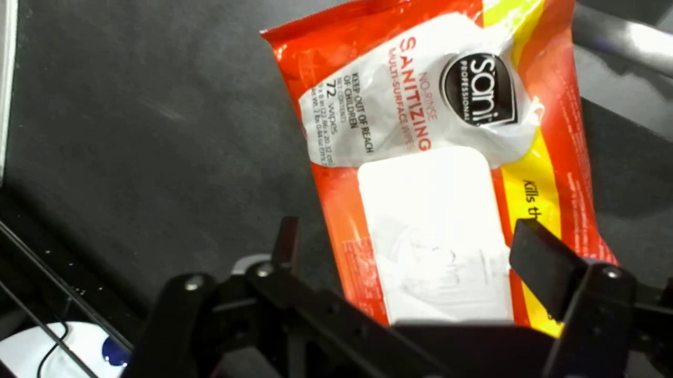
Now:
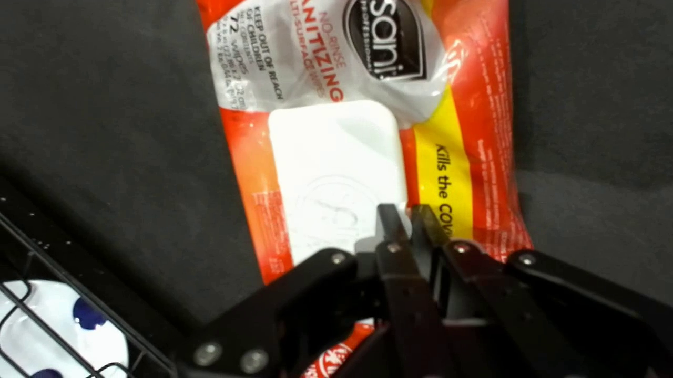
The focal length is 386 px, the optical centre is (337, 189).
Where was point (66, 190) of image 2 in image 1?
[99, 241]
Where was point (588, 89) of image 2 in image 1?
hidden
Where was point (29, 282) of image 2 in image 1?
[66, 323]
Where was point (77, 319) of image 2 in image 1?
[106, 357]
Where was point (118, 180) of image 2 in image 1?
[144, 234]
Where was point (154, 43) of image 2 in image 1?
[177, 123]
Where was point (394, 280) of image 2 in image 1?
on the gripper
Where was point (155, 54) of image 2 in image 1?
[178, 132]
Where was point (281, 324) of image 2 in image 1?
on the gripper
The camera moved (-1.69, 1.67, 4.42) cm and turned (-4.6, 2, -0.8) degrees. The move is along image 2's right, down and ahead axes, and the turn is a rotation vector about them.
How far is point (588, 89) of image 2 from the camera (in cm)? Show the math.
Match in image 1: hidden, so can't triangulate
Estimated depth ≈ 17.2 cm
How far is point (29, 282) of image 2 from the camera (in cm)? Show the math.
Match in image 1: (66, 323)
Lens distortion: small
With the camera's turn undone = (66, 323) rotated by (4.6, -2, 0.8) degrees = (51, 288)
Shift in x = 51 − 29 = 22 px
Pixels from centre = 51 − 337 = -286 px
Depth = (focal length × move right − pixels from centre × move ahead) ÷ shift = (386 × (-1.69) − (-286) × 4.42) ÷ 22 = (-652.34 − (-1264.12)) ÷ 22 = 611.78 ÷ 22 = 27.8 cm
